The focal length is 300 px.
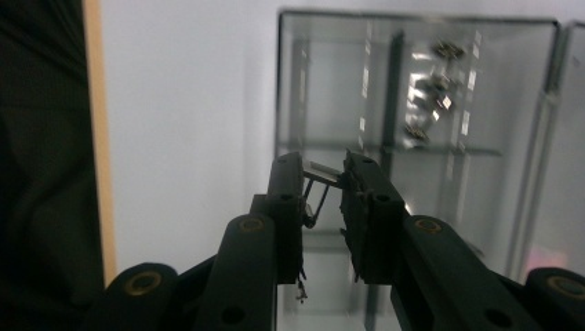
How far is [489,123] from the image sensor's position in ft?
0.592

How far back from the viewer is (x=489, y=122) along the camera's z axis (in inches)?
7.10

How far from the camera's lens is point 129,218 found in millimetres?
193

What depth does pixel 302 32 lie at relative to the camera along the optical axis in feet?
0.544

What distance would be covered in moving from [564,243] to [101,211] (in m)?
0.310

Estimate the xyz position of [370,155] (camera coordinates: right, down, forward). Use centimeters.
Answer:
(4.8, -0.6, 18.5)

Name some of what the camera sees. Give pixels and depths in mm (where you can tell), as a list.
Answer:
- small thin metal clip (318, 186)
- box (331, 83): 176 mm

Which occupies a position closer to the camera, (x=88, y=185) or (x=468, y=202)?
(x=468, y=202)

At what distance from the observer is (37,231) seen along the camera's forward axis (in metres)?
0.238

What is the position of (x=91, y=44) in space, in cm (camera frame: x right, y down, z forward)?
(-11.6, -7.0, 17.3)

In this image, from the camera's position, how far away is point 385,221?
76 mm

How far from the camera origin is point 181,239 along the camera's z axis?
196 millimetres

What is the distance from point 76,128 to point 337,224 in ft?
0.705

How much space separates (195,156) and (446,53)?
16.0cm

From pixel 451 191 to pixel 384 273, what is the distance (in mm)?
134

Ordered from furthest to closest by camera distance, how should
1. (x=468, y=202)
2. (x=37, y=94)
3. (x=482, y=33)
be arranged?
(x=37, y=94) > (x=468, y=202) > (x=482, y=33)

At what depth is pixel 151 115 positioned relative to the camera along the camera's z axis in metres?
0.180

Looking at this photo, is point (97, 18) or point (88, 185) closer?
point (97, 18)
